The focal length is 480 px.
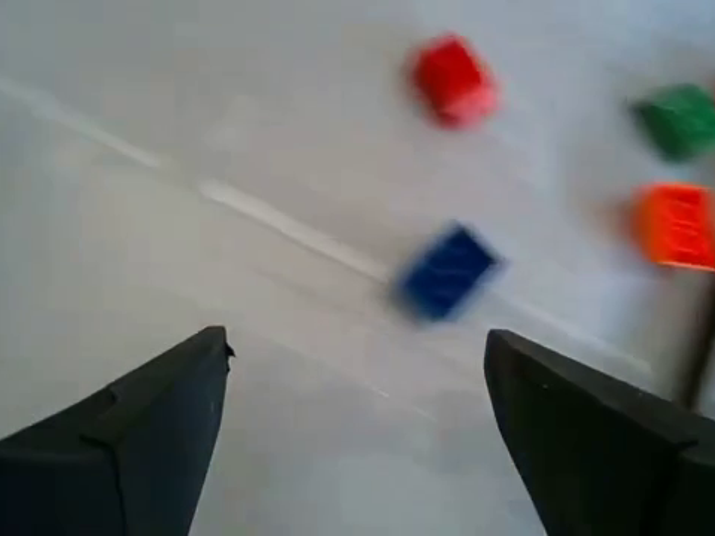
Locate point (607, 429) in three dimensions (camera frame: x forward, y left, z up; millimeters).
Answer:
(77, -38, -25)

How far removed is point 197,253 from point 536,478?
207 mm

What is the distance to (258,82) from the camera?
0.938 ft

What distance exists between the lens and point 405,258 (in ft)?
0.909

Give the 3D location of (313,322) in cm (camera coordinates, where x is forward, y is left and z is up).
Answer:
(26.0, 2.4, -2.9)

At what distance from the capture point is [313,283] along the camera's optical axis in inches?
10.41

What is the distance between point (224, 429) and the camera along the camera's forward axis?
0.787 feet

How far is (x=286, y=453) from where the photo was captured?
0.243m

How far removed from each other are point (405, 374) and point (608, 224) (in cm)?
15.6

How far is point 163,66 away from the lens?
0.278 m

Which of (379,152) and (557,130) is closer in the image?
(379,152)

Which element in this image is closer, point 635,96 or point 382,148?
point 382,148

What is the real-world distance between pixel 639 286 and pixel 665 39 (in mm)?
177

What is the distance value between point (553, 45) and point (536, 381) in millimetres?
303

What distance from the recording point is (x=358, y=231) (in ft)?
0.904

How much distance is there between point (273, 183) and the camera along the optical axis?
27.3 centimetres

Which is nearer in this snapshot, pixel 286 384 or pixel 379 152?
pixel 286 384

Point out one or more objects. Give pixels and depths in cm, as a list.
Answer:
- blue block (449, 271): 25.8 cm
